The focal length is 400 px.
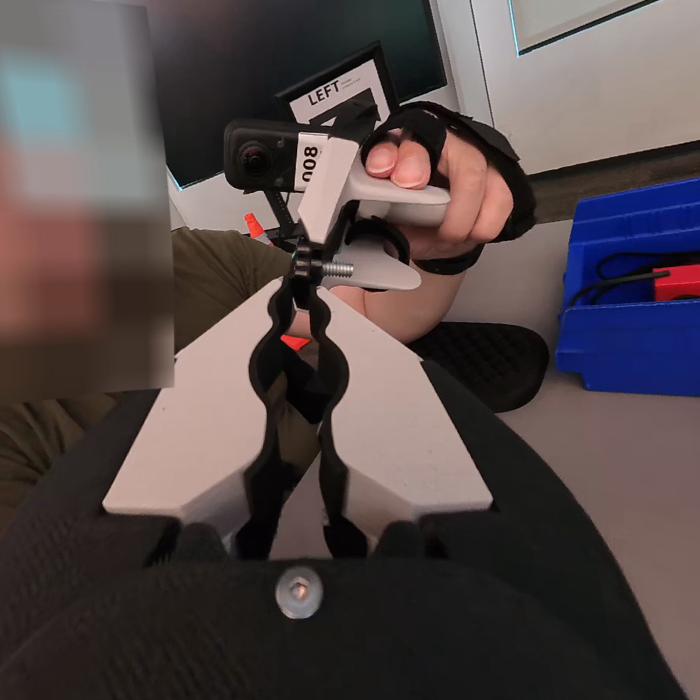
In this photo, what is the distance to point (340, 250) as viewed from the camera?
0.654 ft

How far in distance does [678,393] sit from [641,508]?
4.37 inches

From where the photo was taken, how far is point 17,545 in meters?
0.057

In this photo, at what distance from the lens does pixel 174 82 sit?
1.668 m

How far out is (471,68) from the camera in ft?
7.503

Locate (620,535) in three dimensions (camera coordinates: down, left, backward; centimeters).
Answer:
(12.0, -17.5, -30.1)

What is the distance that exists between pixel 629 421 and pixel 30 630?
1.344 feet

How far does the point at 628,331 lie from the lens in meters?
0.330

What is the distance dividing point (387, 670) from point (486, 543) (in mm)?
24

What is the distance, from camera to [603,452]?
349 mm

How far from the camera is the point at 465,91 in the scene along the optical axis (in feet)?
7.573

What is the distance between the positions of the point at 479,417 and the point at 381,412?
1.9 centimetres

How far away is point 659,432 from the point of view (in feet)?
1.136

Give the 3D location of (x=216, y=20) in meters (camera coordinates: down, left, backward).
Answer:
(-1.298, 0.529, -1.389)

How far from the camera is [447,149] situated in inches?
8.44

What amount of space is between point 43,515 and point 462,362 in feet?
1.410

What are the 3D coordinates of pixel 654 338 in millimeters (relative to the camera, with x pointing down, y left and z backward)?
(-12, -223, -327)

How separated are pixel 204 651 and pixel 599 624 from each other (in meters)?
0.049
